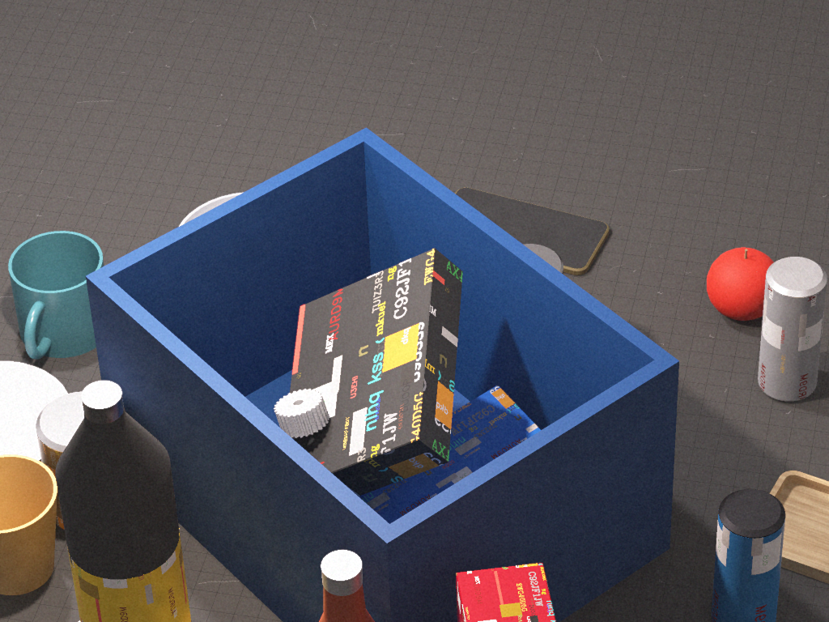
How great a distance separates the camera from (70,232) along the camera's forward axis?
97.02 inches

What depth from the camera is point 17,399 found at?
2408mm

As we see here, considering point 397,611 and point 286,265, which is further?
point 286,265

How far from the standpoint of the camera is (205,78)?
2.77 meters

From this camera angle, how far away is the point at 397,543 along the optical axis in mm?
1983

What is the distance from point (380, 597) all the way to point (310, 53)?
914 mm

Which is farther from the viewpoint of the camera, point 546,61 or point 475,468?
point 546,61

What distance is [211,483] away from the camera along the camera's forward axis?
2.19m

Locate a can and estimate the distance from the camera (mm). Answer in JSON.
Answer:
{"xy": [748, 557], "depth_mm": 2105}

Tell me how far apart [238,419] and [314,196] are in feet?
1.00

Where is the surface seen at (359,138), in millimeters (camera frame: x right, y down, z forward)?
(-48, -152, 2333)

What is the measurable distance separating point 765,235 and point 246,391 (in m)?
0.53

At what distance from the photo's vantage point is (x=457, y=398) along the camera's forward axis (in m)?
2.40

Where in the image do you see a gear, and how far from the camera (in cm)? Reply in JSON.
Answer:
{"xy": [302, 413], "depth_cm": 214.0}

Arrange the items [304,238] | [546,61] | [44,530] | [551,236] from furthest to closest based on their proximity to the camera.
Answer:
[546,61] > [551,236] > [304,238] > [44,530]

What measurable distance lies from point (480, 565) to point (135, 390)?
35.5 cm

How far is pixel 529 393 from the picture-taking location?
7.542 ft

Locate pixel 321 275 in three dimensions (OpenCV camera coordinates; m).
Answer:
(-0.084, -0.032, 2.388)

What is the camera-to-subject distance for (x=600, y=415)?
207.5 cm
